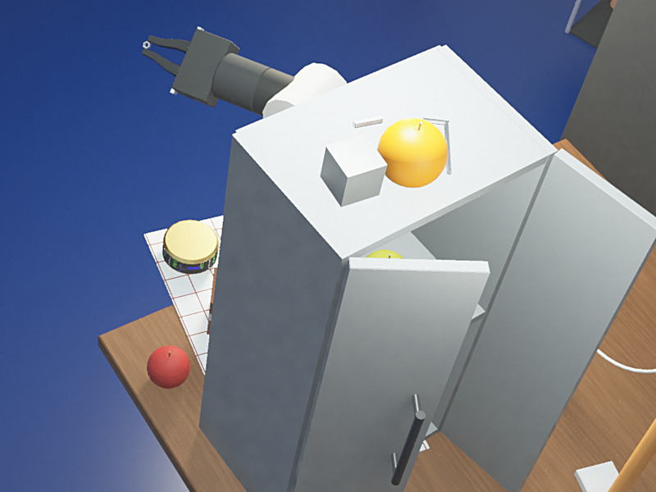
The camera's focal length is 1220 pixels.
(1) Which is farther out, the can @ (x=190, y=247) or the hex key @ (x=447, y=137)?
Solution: can
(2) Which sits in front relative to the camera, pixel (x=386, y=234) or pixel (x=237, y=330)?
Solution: pixel (x=386, y=234)
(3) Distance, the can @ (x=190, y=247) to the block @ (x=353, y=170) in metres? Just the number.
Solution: 0.71
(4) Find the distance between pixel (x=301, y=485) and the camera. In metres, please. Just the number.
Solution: 1.48
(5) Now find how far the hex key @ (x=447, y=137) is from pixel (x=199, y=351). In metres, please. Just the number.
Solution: 0.63
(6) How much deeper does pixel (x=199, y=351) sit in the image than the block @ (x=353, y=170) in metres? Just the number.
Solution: 0.59
